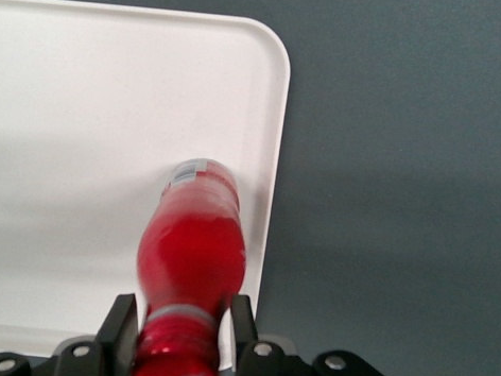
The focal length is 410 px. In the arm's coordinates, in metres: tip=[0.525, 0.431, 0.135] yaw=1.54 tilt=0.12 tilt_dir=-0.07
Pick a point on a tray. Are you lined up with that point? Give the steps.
Tray: at (27, 123)
Where the gripper would land: (177, 317)
Offset right in the image ≈ -0.115 m
Offset up in the image ≈ 0.057 m
Image right, in the arm's axes = (cos(yaw), sin(yaw)) = (cos(1.54), sin(1.54)) = (0.031, 1.000)
Image up, in the arm's axes = (-sin(yaw), cos(yaw)) = (-1.000, 0.031)
Move = offset right * image right + offset up * image up = -0.115 * (0.031, 1.000) + 0.057 * (-1.000, 0.031) = (-0.061, -0.113) m
Target = tip + move = (0.525, 0.431) + (-0.061, -0.113) = (0.464, 0.318) m
Distance to move = sqrt((-0.061)^2 + (-0.113)^2) = 0.128 m
Lined up (within 0.02 m)? 0.128 >= 0.02, so no
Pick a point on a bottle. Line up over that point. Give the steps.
Bottle: at (192, 250)
Where the gripper would land: (177, 317)
Offset right in the image ≈ 0.006 m
Offset up in the image ≈ 0.020 m
Image right, in the arm's axes = (cos(yaw), sin(yaw)) = (cos(1.54), sin(1.54)) = (0.031, 1.000)
Image up, in the arm's axes = (-sin(yaw), cos(yaw)) = (-1.000, 0.031)
Move = offset right * image right + offset up * image up = 0.006 * (0.031, 1.000) + 0.020 * (-1.000, 0.031) = (-0.020, 0.007) m
Target = tip + move = (0.525, 0.431) + (-0.020, 0.007) = (0.505, 0.438) m
Distance to move = sqrt((-0.020)^2 + 0.007^2) = 0.021 m
Lined up to begin with (within 0.02 m)? 0.021 >= 0.02, so no
